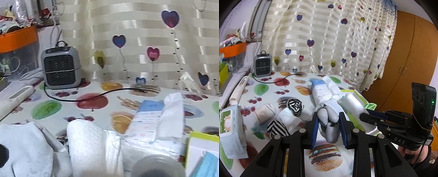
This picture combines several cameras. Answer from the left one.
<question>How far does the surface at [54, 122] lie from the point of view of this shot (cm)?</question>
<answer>Depth: 43.3 cm.</answer>
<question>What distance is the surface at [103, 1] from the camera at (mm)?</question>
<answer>Looks like 629 mm.</answer>
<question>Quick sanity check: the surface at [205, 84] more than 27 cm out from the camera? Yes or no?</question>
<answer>Yes</answer>
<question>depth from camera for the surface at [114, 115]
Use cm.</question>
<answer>I'd say 44.8 cm.</answer>
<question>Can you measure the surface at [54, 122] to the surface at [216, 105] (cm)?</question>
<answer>approx 42.5 cm</answer>
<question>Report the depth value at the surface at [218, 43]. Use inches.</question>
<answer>About 22.8 in from the camera.</answer>
